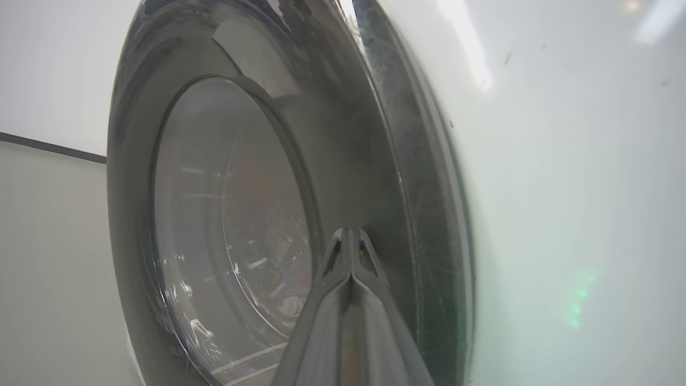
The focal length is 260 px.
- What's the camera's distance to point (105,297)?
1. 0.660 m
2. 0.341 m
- 1.
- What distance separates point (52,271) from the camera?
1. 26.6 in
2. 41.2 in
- 1.
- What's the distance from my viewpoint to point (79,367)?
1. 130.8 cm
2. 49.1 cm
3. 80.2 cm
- 2.
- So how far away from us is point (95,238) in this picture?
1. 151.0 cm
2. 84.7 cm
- 2.
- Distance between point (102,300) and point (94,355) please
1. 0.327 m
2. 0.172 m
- 2.
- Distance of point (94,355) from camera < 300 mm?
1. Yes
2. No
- 2.
